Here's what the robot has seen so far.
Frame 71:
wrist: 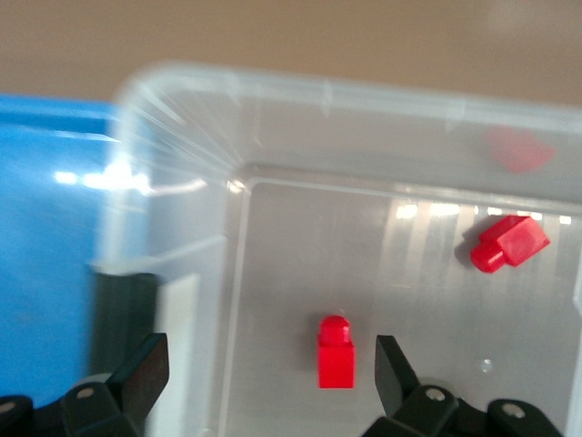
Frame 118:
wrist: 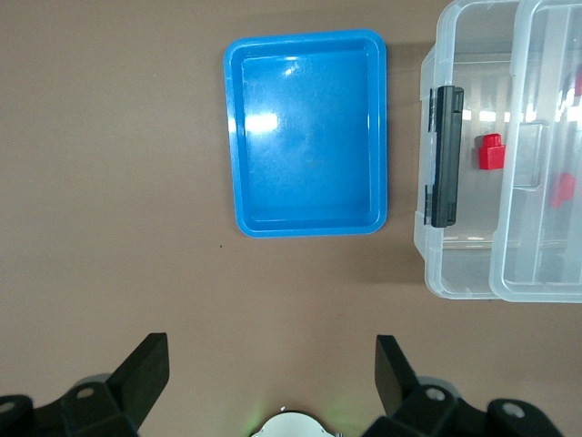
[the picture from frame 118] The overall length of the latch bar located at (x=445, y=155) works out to 17.7 cm.
